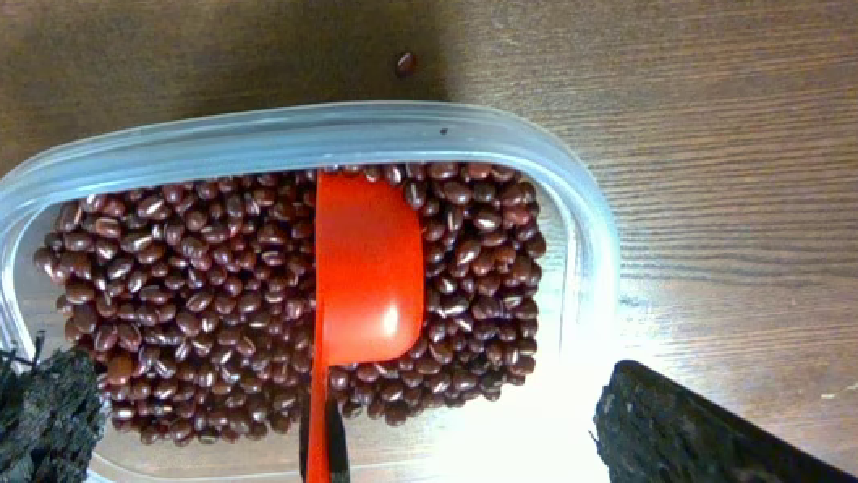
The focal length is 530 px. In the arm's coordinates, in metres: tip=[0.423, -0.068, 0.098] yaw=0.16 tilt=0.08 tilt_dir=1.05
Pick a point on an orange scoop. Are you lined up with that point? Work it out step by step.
Orange scoop: at (366, 222)
Spot straight below the gripper: (348, 267)
Error right in the picture ≈ 0.005 m
Error up in the picture ≈ 0.009 m
Picture right, in the arm's axes = (cos(yaw), sin(yaw)) = (cos(0.16), sin(0.16)) = (0.987, 0.159)
Picture up, in the arm's axes = (-sin(yaw), cos(yaw)) = (-0.159, 0.987)
Move = error right × picture right + error up × picture up = 0.005 × (0.987, 0.159) + 0.009 × (-0.159, 0.987) = (0.004, 0.010) m
New position = tip + move = (0.423, -0.068) + (0.004, 0.010) = (0.427, -0.058) m
Length of the move = √(0.004² + 0.010²) = 0.011 m
Lined up (within 0.02 m)? 0.011 < 0.02, so yes
